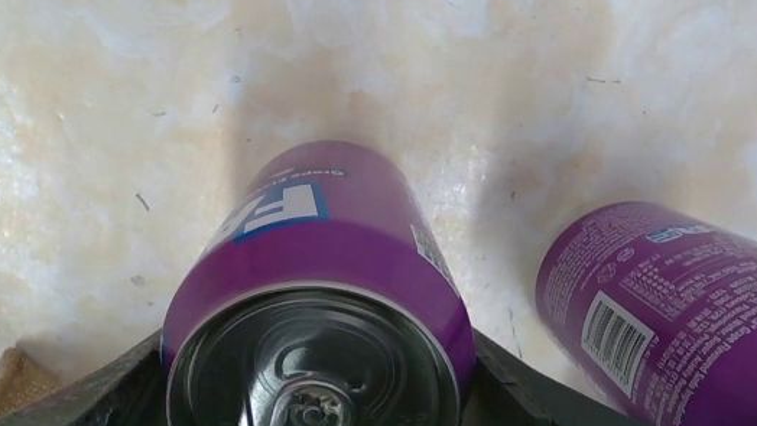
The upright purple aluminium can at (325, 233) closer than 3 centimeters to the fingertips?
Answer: No.
